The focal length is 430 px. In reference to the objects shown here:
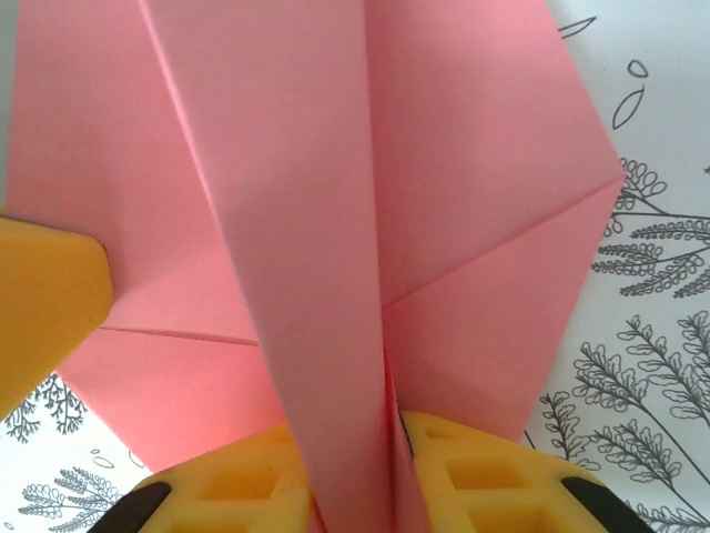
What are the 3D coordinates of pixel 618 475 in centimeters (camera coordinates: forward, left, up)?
(8.8, -5.3, -4.3)

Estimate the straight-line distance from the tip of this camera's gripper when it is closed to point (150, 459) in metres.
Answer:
0.051

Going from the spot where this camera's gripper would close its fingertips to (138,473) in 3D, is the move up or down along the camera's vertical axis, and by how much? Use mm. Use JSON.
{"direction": "down", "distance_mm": 18}

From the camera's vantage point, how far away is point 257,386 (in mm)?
91

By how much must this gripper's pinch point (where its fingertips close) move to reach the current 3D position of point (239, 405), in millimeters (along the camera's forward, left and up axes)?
(-1, 27, 6)

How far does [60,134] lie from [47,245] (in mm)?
34

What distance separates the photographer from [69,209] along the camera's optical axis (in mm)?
89

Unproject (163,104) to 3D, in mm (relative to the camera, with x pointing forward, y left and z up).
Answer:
(86, 39, 32)

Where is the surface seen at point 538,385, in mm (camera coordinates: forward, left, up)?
(88, -37, -25)

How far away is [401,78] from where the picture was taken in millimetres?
82

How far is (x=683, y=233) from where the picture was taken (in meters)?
0.080

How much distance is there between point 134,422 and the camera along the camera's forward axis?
0.097m

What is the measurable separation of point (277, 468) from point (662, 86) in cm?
9.4

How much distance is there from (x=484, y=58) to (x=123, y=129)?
0.072 meters

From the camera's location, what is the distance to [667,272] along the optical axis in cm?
8.1

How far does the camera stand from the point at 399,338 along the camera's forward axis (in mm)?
90

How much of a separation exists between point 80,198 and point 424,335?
77 mm

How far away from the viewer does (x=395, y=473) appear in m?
0.079

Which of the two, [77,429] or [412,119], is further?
[77,429]

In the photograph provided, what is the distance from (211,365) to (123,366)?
0.020 meters

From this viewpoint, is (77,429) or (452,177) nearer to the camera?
(452,177)

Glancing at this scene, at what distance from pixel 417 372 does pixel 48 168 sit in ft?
0.288

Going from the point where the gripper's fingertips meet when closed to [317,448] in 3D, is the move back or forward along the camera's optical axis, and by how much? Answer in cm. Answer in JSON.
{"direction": "back", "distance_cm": 2.5}

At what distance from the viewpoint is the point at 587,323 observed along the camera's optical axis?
8.5cm

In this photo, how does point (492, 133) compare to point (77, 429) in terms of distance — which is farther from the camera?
point (77, 429)
